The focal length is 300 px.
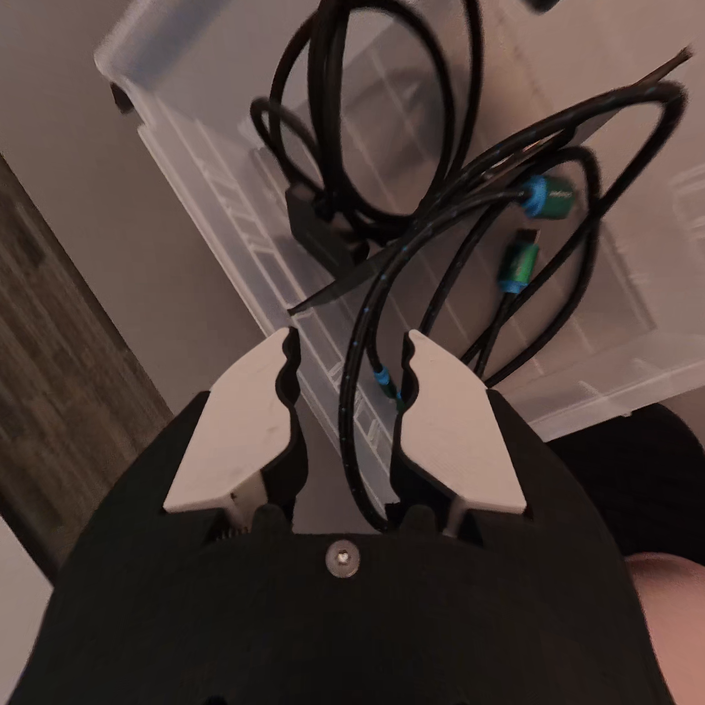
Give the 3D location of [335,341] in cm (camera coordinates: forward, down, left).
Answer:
(21.1, -0.8, 1.2)

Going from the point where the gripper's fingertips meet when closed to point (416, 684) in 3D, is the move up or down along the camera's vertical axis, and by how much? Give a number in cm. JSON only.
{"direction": "down", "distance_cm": 5.2}

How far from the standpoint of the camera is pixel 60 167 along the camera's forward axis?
269 mm

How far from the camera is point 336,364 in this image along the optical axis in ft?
0.643

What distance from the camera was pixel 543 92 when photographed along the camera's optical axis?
0.608 feet

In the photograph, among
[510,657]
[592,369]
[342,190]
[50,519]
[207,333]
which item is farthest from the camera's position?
[50,519]

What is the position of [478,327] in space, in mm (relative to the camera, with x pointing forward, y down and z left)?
(224, -19, -96)

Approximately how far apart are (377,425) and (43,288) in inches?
67.40

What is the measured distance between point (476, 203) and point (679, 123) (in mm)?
92

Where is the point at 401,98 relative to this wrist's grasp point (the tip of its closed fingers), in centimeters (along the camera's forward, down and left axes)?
(5.8, -16.5, -3.4)

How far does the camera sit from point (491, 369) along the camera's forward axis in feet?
0.753

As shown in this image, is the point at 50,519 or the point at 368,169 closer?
the point at 368,169

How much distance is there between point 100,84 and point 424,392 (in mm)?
361

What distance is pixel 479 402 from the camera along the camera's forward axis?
0.285 ft

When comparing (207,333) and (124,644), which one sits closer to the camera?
(124,644)

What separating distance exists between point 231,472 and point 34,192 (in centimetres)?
38.9

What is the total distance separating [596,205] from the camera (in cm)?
16.5

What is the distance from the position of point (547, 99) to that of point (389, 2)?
0.362ft

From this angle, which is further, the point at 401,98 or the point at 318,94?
the point at 401,98

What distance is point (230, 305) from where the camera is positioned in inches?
10.41

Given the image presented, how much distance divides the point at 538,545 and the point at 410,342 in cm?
7.3

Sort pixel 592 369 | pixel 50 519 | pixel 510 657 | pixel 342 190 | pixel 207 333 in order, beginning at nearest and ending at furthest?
pixel 510 657 < pixel 342 190 < pixel 592 369 < pixel 207 333 < pixel 50 519

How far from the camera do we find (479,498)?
0.205 ft

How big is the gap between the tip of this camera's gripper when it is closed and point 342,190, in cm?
7.2

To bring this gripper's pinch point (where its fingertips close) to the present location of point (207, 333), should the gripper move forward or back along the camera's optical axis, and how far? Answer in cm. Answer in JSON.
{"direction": "forward", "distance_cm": 13.2}

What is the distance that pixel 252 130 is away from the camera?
21.3 cm

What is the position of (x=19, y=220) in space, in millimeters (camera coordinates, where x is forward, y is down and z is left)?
(1192, -532, 1342)
